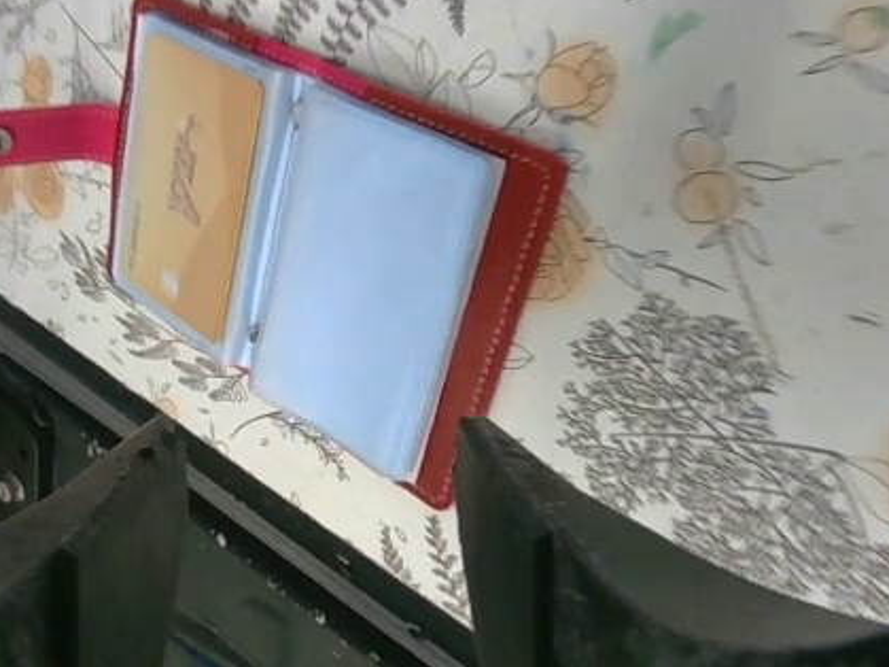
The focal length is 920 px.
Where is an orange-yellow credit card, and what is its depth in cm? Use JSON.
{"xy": [200, 100], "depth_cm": 27.3}
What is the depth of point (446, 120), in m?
0.224
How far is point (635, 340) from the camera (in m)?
0.211
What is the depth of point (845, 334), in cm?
18.1
